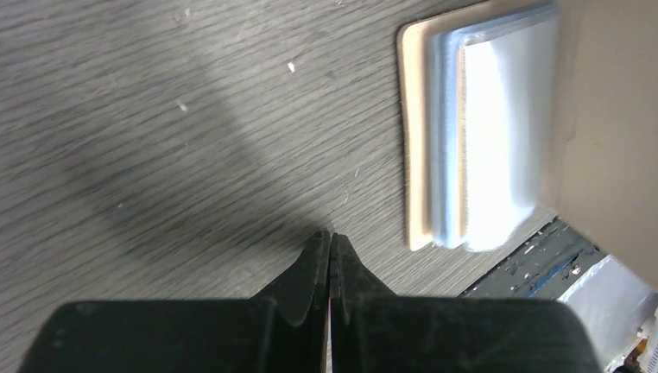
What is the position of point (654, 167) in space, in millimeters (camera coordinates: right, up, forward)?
(118, 7, 132)

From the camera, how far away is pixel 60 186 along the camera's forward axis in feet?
0.313

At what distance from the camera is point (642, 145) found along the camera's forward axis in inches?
5.29

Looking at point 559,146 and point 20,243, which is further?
point 559,146

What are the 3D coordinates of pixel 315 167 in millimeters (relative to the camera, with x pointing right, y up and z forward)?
(-5, 7, 136)

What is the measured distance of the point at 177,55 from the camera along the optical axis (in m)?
0.098

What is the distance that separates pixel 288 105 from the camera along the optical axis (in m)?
0.121

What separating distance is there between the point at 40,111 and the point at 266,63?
0.058 metres

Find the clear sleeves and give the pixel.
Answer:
(495, 132)

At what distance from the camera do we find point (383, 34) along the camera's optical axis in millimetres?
130

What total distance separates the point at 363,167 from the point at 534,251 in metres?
0.196

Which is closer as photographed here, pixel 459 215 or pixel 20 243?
pixel 20 243

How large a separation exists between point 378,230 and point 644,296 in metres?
0.616

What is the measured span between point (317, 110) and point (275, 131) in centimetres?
1.6

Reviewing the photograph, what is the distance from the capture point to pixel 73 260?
0.104m

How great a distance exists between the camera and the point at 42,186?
3.67 inches

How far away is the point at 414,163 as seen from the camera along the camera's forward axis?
158mm

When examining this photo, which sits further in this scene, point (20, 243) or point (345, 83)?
point (345, 83)
